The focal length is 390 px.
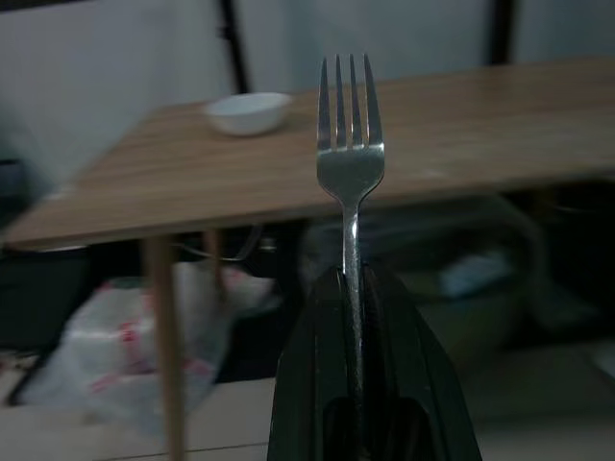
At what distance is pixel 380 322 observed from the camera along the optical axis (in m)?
0.079

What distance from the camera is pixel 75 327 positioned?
0.905 meters

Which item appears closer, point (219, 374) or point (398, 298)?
point (398, 298)

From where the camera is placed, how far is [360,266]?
10.1cm

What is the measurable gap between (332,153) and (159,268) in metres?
0.464

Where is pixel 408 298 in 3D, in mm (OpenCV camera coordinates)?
(22, 16, 85)

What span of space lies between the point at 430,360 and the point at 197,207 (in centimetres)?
36.6

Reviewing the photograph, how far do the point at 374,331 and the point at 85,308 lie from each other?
1.064 metres

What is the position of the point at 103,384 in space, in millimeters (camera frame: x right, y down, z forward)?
(-470, 364, 881)

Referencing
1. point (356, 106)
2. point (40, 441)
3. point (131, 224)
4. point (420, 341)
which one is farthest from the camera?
point (40, 441)

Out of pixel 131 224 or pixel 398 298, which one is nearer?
pixel 398 298

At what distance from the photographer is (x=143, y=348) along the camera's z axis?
89.0 centimetres

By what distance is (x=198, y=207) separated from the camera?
40.8cm

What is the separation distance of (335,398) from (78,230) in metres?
0.421

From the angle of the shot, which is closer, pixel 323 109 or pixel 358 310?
pixel 358 310

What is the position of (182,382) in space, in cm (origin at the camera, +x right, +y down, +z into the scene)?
(-20.9, 25.9, 63.7)

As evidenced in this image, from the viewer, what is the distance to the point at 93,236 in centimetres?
40.0

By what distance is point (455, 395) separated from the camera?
6.7 centimetres

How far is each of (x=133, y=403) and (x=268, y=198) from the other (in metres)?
0.741

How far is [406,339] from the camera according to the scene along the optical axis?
75 mm

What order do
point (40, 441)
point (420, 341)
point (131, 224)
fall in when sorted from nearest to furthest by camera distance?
point (420, 341) < point (131, 224) < point (40, 441)

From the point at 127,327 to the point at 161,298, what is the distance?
0.436 meters

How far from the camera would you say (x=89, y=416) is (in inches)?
35.81
